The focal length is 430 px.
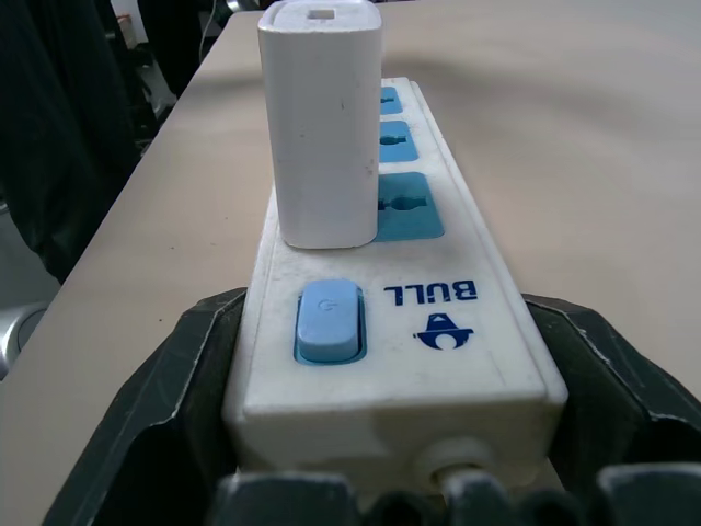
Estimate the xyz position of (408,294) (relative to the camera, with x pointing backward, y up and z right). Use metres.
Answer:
(-0.081, -0.006, 0.012)

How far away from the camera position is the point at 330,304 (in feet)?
0.247

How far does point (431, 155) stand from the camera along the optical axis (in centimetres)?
13.0

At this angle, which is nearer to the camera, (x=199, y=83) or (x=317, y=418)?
(x=317, y=418)

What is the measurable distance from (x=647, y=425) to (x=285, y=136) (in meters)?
0.071

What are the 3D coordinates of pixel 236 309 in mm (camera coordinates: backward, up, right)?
(-83, -9, -21)

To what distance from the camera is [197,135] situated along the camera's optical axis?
0.258 metres

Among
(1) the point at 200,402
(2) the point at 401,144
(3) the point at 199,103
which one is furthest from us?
(3) the point at 199,103

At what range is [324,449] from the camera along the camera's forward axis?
69 millimetres

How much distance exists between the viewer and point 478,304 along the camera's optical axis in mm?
77

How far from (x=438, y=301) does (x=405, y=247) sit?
0.017 meters

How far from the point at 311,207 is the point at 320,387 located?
0.118 ft

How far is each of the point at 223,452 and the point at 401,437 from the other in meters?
0.028

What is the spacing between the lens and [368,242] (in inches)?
3.67

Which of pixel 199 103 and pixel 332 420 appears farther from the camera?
pixel 199 103

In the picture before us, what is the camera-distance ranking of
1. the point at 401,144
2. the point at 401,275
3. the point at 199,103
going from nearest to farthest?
1. the point at 401,275
2. the point at 401,144
3. the point at 199,103

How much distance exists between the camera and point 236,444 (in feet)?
0.222

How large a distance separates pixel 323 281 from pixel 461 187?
55 mm

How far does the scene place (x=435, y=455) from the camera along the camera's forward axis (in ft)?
0.221

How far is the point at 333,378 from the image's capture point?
0.068 metres

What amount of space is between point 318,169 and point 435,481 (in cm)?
5.8

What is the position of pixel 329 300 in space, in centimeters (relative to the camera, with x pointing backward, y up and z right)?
(-7.6, -0.7, -0.3)
